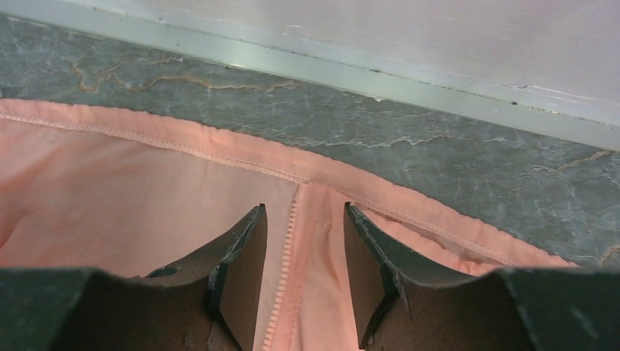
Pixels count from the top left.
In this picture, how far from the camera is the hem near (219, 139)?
It's roughly 20.9 centimeters from the lens.
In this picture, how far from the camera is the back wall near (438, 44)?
It's roughly 20.1 centimeters from the lens.
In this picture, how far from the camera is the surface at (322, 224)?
It's roughly 20.2 centimeters from the lens.
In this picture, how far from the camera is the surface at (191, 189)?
It's roughly 20.4 centimeters from the lens.
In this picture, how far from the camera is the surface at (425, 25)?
It's roughly 18.8 centimeters from the lens.
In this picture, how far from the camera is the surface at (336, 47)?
It's roughly 22.7 centimeters from the lens.
